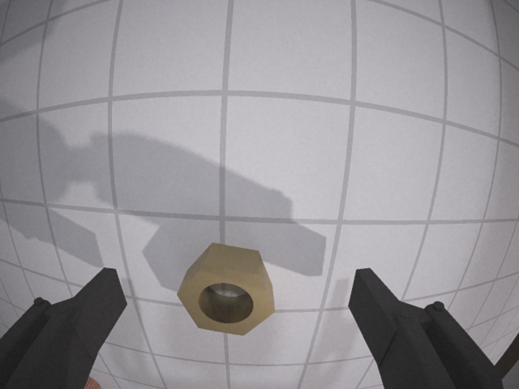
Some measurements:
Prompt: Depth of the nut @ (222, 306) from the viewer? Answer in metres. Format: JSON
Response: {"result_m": 0.114}

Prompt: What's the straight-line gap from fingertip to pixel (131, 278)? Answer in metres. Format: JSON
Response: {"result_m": 0.063}

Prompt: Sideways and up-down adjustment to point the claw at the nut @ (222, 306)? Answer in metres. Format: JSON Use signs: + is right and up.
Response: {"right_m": -0.006, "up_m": -0.015}

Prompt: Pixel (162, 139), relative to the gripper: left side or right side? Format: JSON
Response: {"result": "left"}

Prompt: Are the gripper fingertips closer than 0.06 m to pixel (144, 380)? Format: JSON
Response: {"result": false}

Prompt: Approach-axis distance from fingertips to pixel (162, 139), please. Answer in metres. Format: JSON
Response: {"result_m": 0.018}

